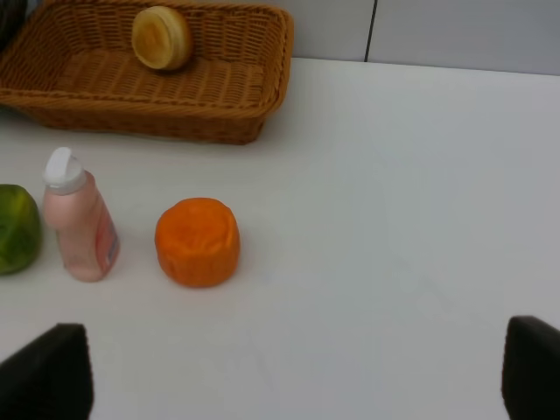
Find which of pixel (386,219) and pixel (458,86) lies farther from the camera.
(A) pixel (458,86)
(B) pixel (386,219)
A

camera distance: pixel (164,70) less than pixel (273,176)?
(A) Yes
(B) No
B

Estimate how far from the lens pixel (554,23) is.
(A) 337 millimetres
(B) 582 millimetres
B

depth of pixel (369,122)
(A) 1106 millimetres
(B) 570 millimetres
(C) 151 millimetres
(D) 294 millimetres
B

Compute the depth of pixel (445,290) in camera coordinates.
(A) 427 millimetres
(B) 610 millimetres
A

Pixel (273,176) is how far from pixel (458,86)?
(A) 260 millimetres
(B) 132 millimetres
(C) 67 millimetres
A

